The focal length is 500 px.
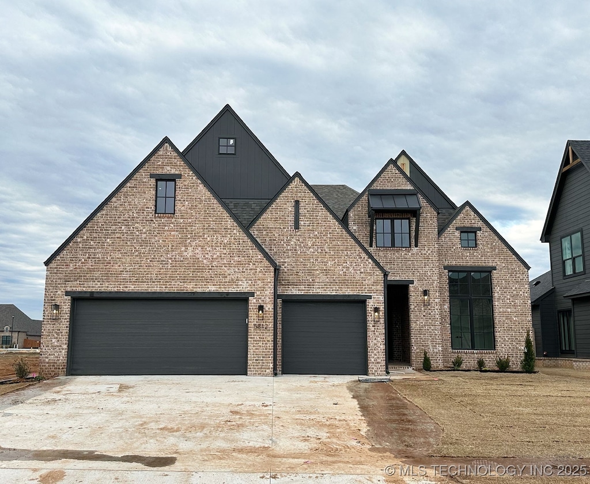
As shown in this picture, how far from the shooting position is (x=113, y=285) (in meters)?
16.0

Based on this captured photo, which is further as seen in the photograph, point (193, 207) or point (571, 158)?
point (571, 158)

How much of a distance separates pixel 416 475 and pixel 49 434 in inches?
241

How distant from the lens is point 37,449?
300 inches

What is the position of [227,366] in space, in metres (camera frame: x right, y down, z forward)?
(-2.18, 4.01, 16.03)

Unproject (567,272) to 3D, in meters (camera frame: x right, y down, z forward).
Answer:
(13.12, 1.45, 23.89)

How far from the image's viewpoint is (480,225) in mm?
21594

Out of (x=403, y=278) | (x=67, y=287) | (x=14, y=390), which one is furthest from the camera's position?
(x=403, y=278)

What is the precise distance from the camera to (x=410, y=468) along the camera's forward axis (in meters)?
6.89

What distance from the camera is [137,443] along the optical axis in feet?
26.1

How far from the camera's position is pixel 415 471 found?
266 inches

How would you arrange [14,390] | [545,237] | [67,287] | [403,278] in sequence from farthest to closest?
[545,237], [403,278], [67,287], [14,390]

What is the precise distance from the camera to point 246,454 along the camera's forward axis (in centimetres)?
745

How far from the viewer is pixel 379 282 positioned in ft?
56.1

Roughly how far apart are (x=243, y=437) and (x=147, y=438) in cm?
158

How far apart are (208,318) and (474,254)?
11940 millimetres

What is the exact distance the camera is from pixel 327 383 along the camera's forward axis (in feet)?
48.5

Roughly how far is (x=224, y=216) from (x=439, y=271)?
9.95m

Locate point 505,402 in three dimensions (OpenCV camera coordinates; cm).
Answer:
(501, 382, 1182)

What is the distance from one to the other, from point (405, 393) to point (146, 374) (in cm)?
811

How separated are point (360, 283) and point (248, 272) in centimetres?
390

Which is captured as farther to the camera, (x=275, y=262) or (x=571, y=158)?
(x=571, y=158)

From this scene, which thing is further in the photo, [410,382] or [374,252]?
[374,252]
